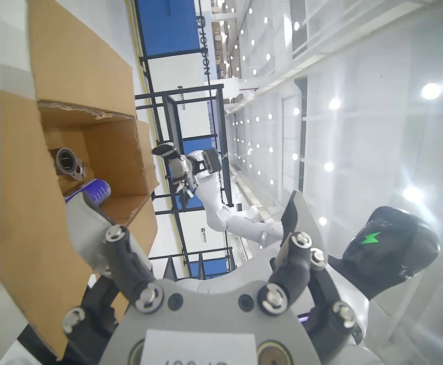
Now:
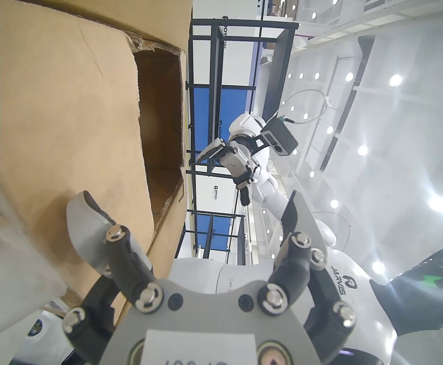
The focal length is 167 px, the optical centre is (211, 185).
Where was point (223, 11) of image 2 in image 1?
[178, 83]
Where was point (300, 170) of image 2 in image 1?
[281, 197]
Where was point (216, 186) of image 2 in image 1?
[202, 229]
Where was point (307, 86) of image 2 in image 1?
[265, 126]
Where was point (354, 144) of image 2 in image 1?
[319, 163]
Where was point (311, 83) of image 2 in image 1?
[267, 123]
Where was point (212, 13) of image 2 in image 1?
[170, 85]
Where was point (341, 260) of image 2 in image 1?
hidden
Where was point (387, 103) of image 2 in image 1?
[333, 124]
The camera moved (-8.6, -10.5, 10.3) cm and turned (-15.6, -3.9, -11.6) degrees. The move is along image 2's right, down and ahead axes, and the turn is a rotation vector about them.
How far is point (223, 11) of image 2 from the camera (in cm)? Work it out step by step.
In image 1: (178, 83)
Lens distortion: too large to triangulate
Depth by eye ≈ 215.4 cm
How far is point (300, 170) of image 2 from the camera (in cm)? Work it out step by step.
In image 1: (281, 197)
Lens distortion: small
Corrected for the turn = (281, 197) rotated by (15.6, 3.9, 11.6) degrees = (296, 167)
Disparity in x = 296 - 300 = -4 px, too small to triangulate
Depth by eye ≈ 533.1 cm
